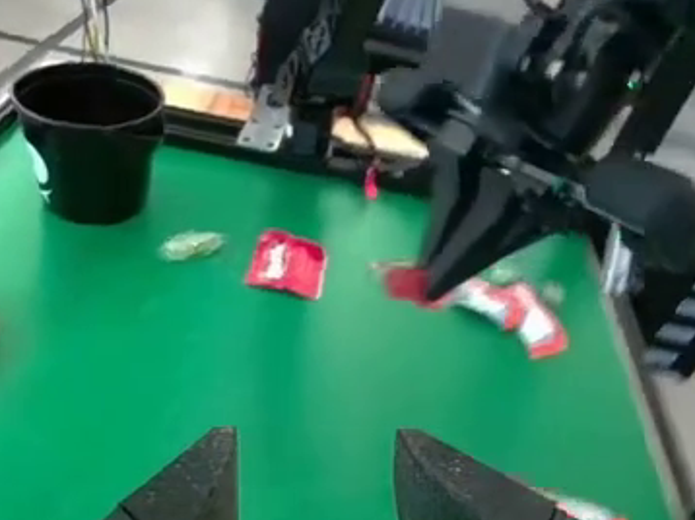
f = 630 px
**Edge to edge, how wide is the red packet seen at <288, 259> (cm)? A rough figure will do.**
7

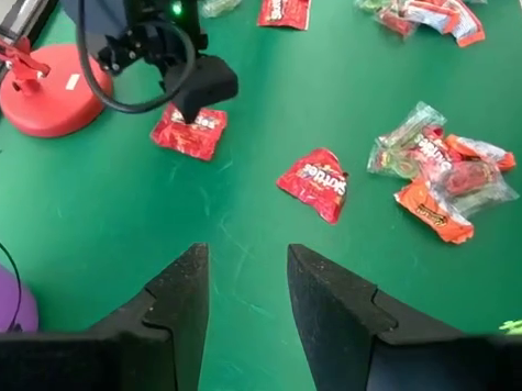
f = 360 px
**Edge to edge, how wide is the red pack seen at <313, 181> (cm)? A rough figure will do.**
7

